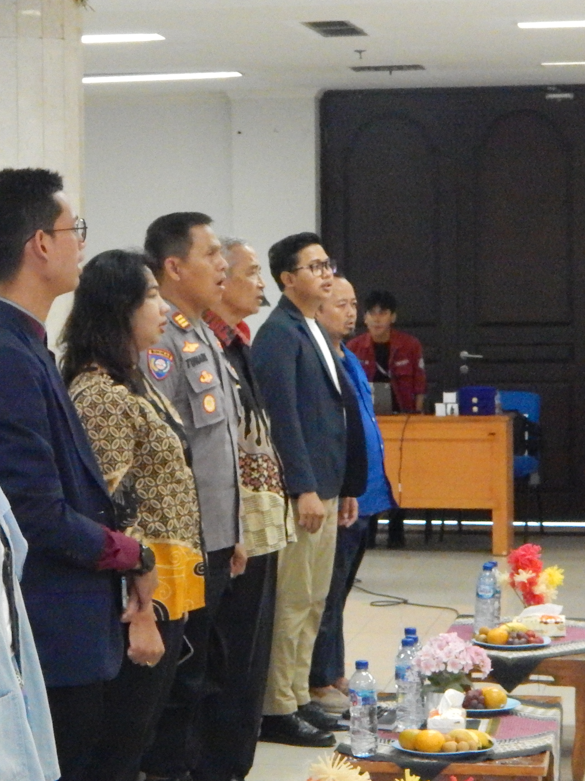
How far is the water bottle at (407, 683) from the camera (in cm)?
677.3
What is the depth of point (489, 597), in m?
8.464
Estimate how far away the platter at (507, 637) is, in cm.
820.2
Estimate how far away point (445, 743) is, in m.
6.441
